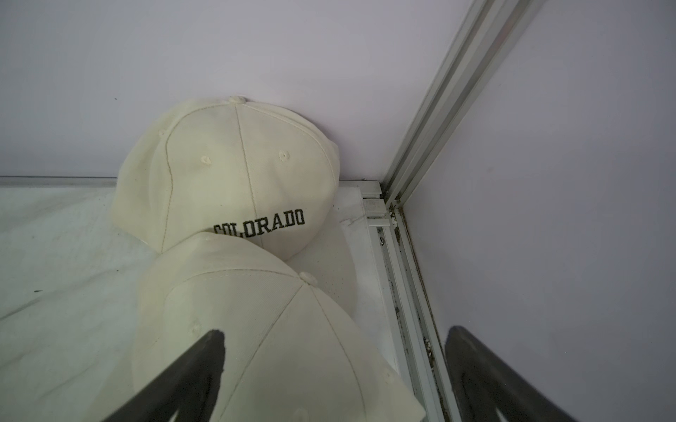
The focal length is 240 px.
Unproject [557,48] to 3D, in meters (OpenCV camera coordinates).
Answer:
(0.142, -0.093, 0.150)

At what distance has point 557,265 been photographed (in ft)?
0.503

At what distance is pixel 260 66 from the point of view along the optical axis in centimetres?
20.4

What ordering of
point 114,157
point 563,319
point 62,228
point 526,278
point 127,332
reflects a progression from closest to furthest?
point 563,319, point 526,278, point 127,332, point 62,228, point 114,157

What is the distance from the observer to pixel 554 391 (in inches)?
6.13

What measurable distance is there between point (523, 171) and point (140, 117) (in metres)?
0.335

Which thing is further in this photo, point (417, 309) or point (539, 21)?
point (417, 309)

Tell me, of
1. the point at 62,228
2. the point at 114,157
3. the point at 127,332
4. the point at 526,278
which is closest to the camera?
the point at 526,278

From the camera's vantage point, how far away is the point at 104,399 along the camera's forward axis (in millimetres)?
173

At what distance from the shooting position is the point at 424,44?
8.12 inches

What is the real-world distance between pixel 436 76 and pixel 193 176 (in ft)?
0.778

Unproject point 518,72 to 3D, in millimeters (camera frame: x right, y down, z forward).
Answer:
(137, -93, 176)

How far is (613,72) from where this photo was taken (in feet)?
0.412

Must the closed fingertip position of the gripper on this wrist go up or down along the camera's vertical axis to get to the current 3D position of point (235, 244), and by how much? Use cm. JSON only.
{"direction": "up", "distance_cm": 2.5}

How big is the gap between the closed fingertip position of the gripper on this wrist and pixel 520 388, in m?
0.059

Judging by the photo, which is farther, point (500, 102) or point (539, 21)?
point (500, 102)

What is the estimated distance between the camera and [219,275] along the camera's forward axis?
144mm

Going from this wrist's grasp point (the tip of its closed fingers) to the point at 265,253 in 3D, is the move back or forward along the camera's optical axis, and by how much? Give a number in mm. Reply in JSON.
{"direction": "forward", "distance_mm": 77}

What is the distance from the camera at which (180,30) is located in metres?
0.176

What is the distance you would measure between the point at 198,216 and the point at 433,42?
0.809 ft

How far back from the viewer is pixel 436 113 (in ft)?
0.770

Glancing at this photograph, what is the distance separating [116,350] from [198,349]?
0.178m

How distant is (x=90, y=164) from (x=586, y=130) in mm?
436

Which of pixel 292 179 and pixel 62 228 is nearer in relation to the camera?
pixel 292 179

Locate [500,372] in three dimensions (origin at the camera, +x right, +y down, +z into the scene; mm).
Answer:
(48, 45, 69)

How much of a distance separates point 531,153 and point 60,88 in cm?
37.4

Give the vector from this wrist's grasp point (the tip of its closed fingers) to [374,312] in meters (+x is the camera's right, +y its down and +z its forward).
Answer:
(0.040, 0.049, 0.144)
